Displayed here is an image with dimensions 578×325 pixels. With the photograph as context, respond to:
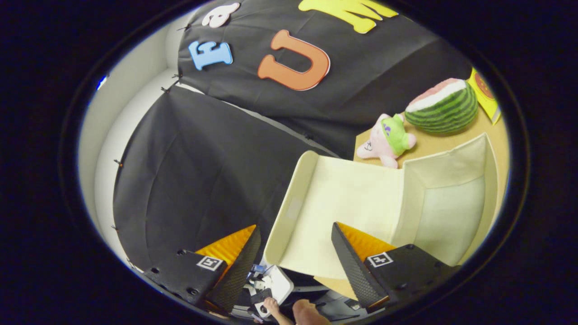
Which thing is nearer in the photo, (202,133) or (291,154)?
(202,133)

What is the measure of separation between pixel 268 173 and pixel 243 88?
1.977 feet

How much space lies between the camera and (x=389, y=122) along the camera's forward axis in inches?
14.43

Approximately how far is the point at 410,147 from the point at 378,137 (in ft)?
0.420

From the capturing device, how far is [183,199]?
0.553 metres

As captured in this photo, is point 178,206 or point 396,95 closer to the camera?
point 396,95

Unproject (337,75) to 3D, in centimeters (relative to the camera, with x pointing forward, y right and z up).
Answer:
(48.8, 18.8, 43.4)

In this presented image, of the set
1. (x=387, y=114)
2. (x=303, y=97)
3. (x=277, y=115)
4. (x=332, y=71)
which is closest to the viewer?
(x=332, y=71)

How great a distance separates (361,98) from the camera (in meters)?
0.551

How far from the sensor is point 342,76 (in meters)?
0.479

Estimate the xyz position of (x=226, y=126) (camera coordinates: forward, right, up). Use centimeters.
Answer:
(77.5, -40.0, 25.6)

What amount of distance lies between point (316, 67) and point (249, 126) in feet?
1.818

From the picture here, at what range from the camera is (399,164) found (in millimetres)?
400

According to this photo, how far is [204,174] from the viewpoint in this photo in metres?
0.656

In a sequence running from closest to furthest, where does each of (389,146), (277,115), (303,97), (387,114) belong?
(389,146) < (387,114) < (303,97) < (277,115)

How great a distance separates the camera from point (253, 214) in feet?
2.404

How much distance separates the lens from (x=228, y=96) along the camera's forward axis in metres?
0.803

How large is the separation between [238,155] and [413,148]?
2.706ft

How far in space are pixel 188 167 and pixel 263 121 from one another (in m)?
0.563

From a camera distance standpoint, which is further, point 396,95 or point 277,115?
point 277,115

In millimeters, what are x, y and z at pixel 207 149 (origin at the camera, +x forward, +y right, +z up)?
(696, -471, 91)

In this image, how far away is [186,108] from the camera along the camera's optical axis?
0.688 m

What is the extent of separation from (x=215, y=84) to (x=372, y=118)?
0.981m
